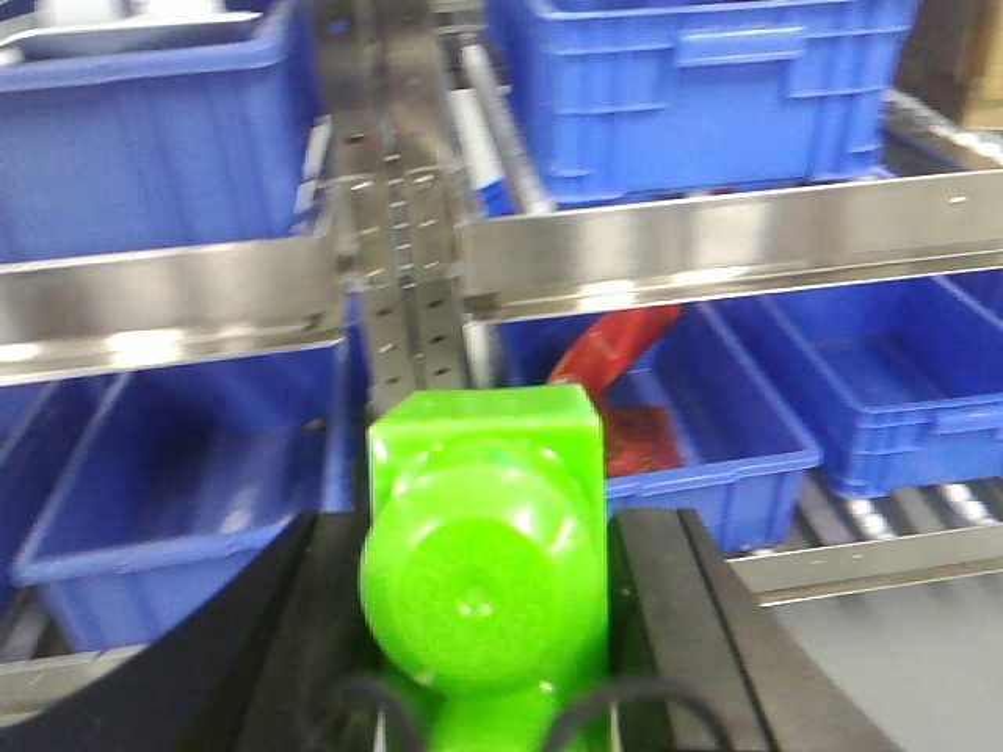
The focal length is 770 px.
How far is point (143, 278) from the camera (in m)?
0.647
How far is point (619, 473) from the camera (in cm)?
119.9
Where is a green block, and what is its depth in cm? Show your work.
Position in the image: (483, 472)
Opposite edges: (361, 567), (607, 567)
Apparent size = 607 − 361 = 246 px
True size ≈ 3.1 cm
Distance = focal length × true size ÷ apparent size = 770 × 3.1 ÷ 246 = 9.7 cm
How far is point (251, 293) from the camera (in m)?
0.674
